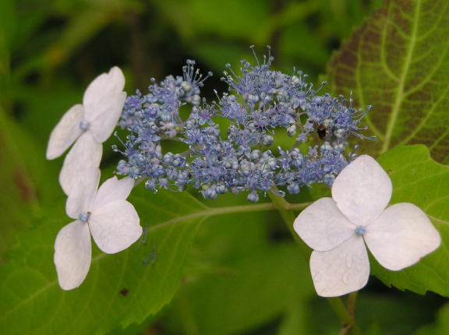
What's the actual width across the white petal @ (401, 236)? It measures about 1.5 cm.
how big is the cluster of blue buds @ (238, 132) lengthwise It's about 6.0 cm long.
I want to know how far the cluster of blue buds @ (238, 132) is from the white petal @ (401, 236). My estimate is 4.6 cm.
